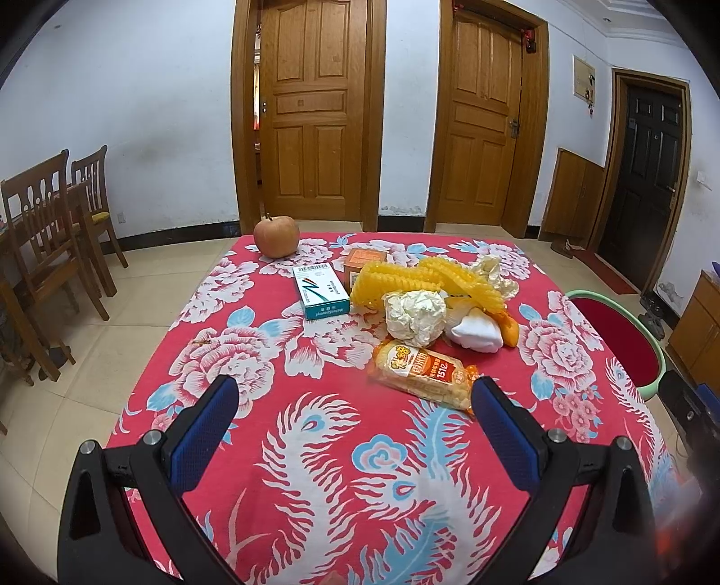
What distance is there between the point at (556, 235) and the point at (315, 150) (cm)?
around 228 centimeters
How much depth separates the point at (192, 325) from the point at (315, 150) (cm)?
around 155 centimeters
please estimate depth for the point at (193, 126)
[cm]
around 135 centimeters
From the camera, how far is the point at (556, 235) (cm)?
around 209 centimeters
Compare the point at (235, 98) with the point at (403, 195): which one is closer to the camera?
the point at (235, 98)
